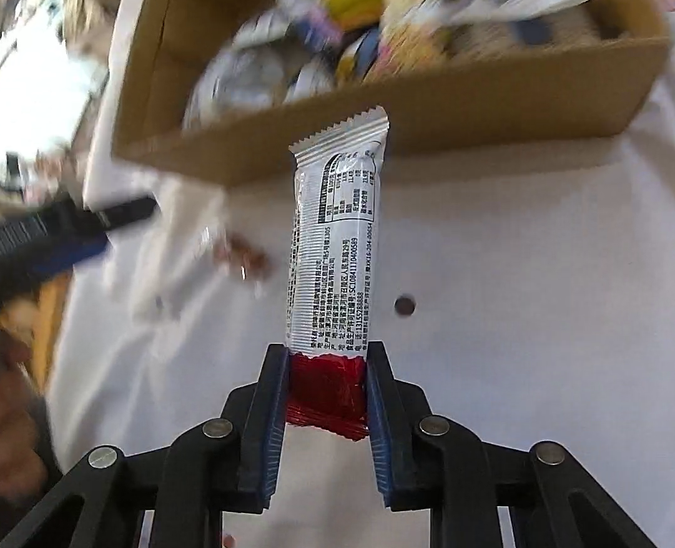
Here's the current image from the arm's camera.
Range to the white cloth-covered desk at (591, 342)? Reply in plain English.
Roughly 5.3 inches.
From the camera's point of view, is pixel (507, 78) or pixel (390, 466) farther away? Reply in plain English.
Pixel (507, 78) is the more distant one.
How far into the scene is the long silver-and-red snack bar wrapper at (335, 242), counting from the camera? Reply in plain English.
It's 4.8 inches away.
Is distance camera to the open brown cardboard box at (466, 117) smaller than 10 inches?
yes
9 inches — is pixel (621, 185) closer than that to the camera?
yes
